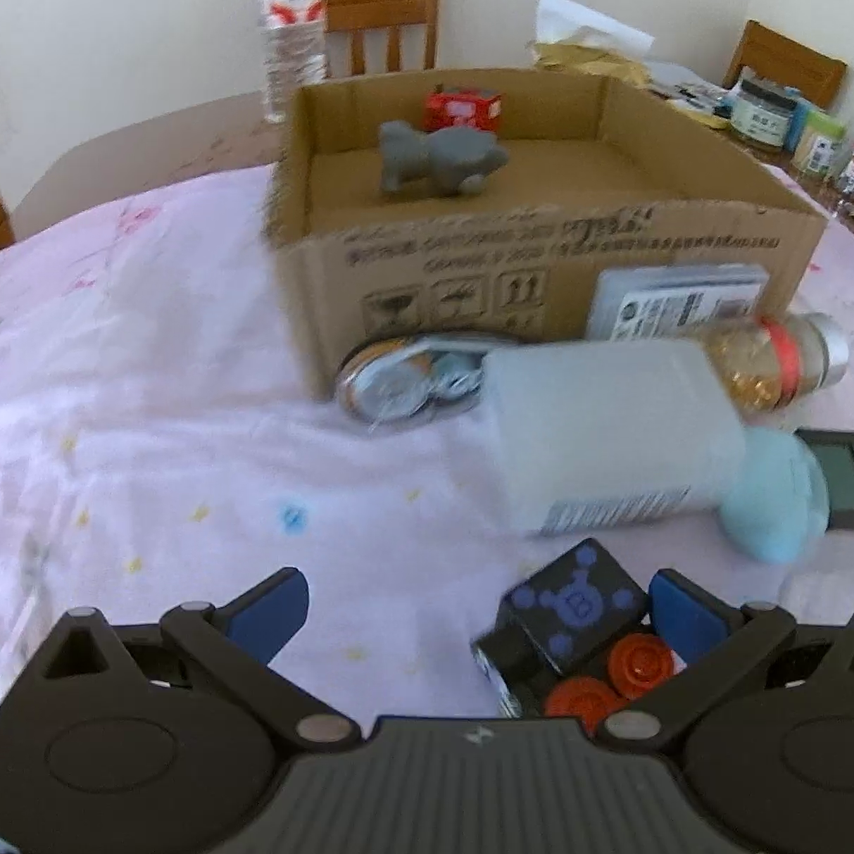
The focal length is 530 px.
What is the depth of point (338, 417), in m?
0.204
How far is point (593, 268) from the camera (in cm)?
18.9
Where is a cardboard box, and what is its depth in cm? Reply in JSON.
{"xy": [611, 177], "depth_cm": 32.7}
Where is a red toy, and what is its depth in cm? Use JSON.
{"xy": [474, 108], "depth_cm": 29.7}
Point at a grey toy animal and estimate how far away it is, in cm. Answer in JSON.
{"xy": [458, 155], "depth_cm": 25.2}
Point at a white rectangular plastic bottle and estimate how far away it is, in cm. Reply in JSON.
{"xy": [607, 431], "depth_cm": 16.1}
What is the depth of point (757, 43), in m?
0.972
